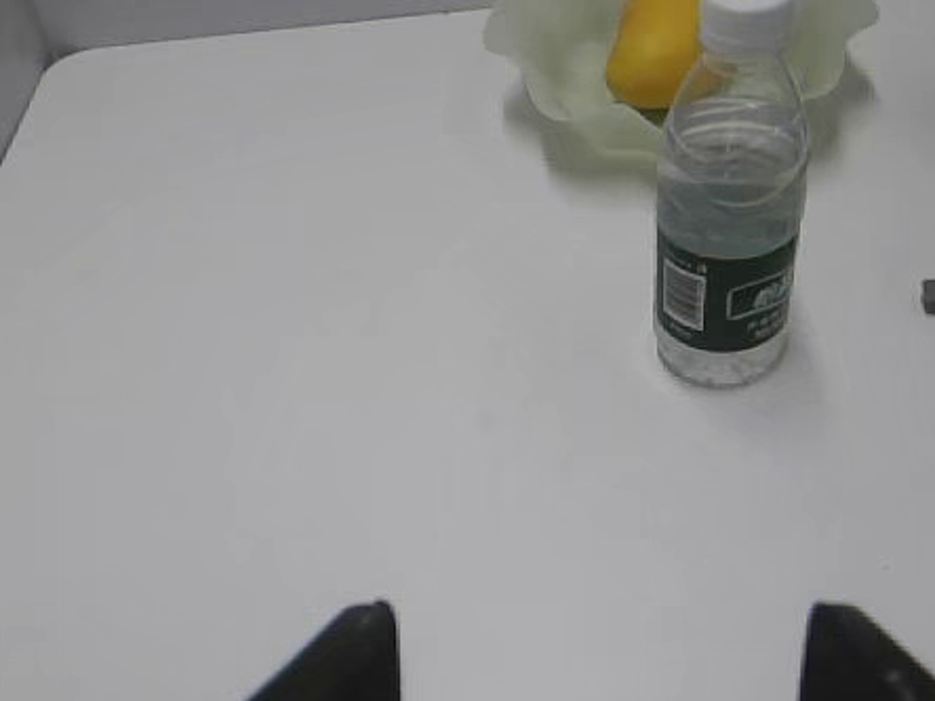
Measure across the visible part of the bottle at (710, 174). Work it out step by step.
Actual size: about 5.3 cm
Opposite edges: (657, 170), (802, 183)
Size in the image = sqrt((802 - 657)^2 + (183 - 170)^2) = 146 px
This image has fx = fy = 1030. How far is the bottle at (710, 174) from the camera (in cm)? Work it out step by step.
Distance = focal length * actual size / size in the image = 1030 * 5.3 / 146 = 37.4 cm
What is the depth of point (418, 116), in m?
0.607
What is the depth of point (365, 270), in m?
0.522
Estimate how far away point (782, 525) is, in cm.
40.7
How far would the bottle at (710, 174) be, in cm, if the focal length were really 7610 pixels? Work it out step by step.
Distance = focal length * actual size / size in the image = 7610 * 5.3 / 146 = 276.3 cm
